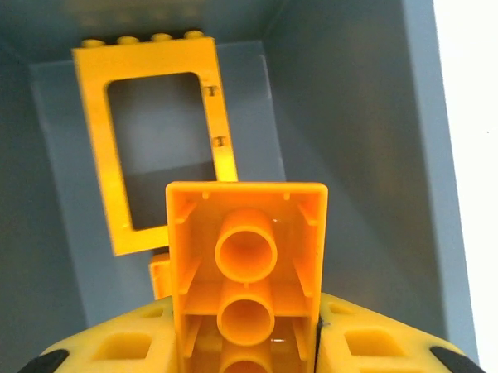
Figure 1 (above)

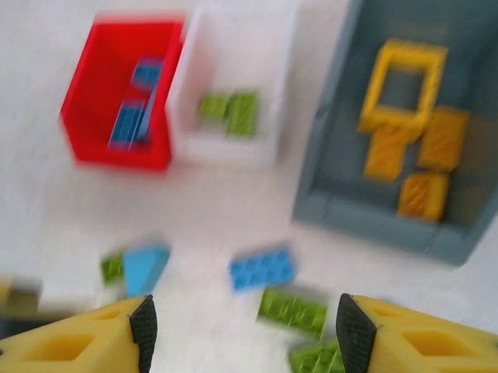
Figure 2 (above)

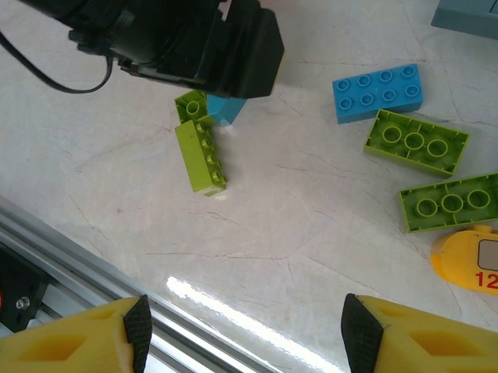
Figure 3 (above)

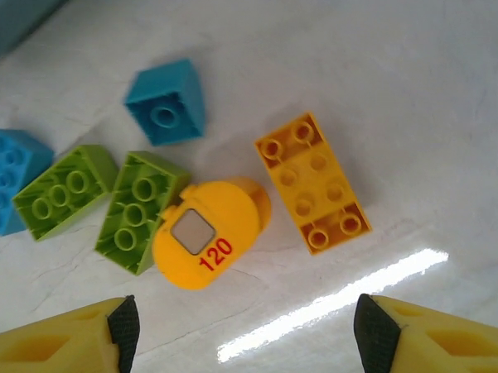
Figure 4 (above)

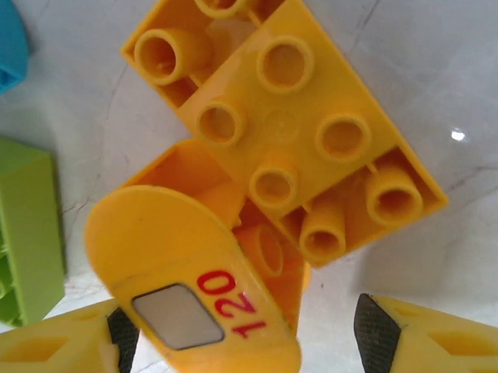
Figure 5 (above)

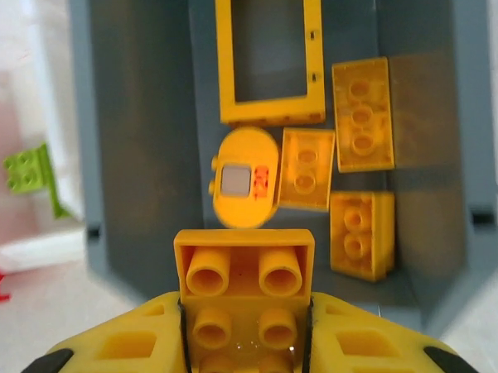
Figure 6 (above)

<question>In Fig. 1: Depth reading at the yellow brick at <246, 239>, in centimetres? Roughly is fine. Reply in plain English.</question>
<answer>Judging by eye, the yellow brick at <246, 239> is 8 cm from the camera.</answer>
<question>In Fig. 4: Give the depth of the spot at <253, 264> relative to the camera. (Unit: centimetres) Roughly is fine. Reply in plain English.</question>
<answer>Looking through the camera, the spot at <253, 264> is about 19 cm away.</answer>
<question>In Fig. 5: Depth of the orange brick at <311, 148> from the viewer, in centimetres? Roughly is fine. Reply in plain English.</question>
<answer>The distance from the camera to the orange brick at <311, 148> is 6 cm.</answer>
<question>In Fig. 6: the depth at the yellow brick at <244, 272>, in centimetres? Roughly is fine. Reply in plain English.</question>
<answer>The estimated depth of the yellow brick at <244, 272> from the camera is 8 cm.</answer>
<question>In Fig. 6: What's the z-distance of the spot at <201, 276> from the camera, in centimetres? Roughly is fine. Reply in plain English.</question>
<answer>The distance from the camera to the spot at <201, 276> comes out to 8 cm.</answer>
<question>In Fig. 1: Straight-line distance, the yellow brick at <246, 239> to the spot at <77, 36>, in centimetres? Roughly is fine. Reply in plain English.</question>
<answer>Measured point to point, the yellow brick at <246, 239> and the spot at <77, 36> are 14 cm apart.</answer>
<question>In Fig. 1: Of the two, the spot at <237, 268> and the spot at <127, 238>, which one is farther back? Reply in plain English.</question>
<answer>When the spot at <237, 268> and the spot at <127, 238> are compared by camera distance, the farther is the spot at <127, 238>.</answer>
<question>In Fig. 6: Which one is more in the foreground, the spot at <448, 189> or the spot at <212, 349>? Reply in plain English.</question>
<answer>In the comparison between the spot at <448, 189> and the spot at <212, 349>, the closer to the camera is the spot at <212, 349>.</answer>
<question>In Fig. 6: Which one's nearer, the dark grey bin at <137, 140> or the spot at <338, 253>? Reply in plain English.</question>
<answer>Of the dark grey bin at <137, 140> and the spot at <338, 253>, nearest the camera position is the dark grey bin at <137, 140>.</answer>
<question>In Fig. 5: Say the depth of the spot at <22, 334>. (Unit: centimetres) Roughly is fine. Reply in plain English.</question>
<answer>The camera is separated from the spot at <22, 334> by 7 cm.</answer>
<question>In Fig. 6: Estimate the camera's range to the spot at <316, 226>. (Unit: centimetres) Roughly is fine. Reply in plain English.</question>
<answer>From where the picture was taken, the spot at <316, 226> is about 22 cm away.</answer>
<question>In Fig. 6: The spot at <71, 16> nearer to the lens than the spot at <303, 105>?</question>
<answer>Yes</answer>
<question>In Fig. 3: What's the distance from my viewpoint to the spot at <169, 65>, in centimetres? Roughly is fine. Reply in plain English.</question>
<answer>The range from the camera to the spot at <169, 65> is 20 cm.</answer>
